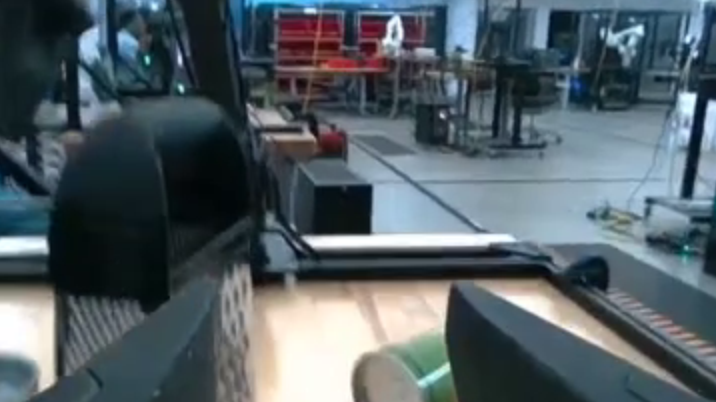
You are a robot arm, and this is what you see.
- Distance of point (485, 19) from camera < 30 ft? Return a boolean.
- true
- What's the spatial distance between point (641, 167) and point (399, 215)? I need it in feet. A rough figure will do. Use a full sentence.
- A string stretched from point (641, 167) to point (399, 215) would measure 7 ft.
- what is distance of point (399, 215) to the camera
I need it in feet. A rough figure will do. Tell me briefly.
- The camera's distance to point (399, 215) comes out to 13 ft.
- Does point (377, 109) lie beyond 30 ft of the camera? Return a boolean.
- false
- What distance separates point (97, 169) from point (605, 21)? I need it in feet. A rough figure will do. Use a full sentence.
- Measured point to point, point (97, 169) and point (605, 21) are 19 ft apart.
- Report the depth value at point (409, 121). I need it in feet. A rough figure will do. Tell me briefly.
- In camera coordinates, point (409, 121) has a depth of 19 ft.
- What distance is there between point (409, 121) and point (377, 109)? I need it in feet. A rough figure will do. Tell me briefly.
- Between point (409, 121) and point (377, 109), the distance is 1 ft.
